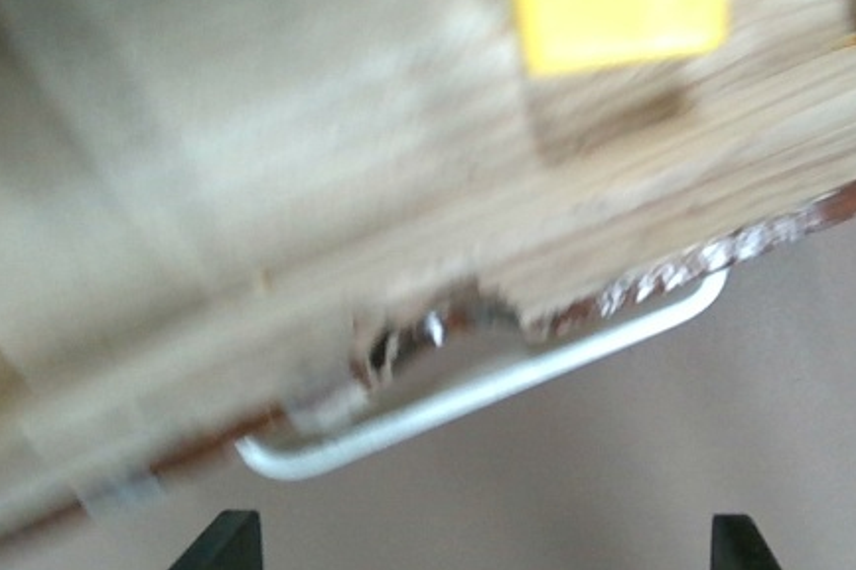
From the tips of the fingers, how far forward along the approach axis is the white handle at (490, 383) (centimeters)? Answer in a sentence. The axial distance from the jaws to the white handle at (490, 383) is 8.8 centimeters.
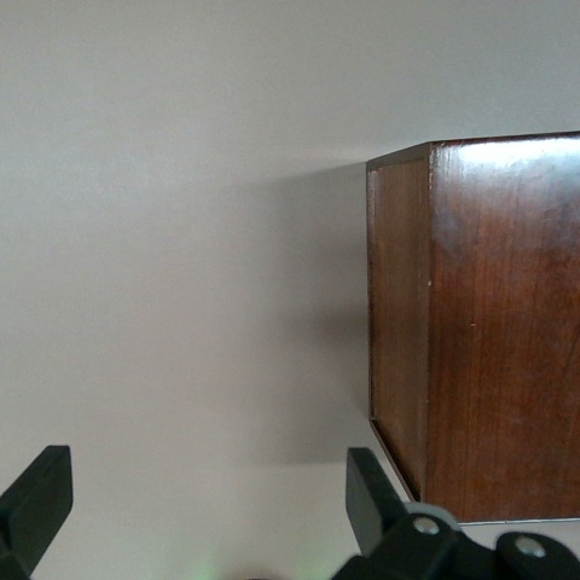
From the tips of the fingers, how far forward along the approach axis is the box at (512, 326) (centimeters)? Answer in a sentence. The axial distance from the jaws to the box at (512, 326) is 23.3 centimeters.
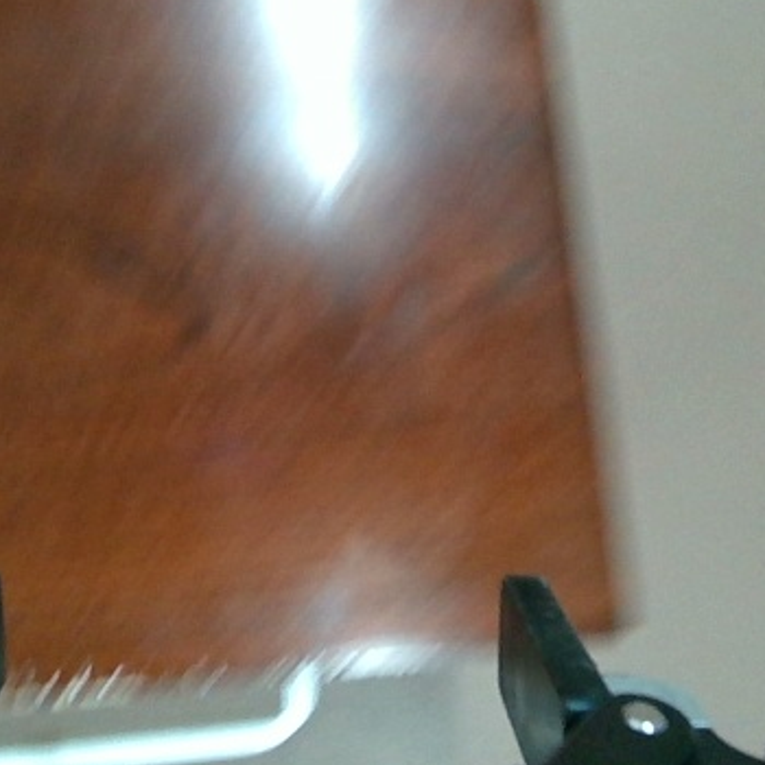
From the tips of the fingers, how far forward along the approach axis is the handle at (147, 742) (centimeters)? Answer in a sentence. The axial distance from the jaws to the handle at (147, 742) is 11.7 centimeters.
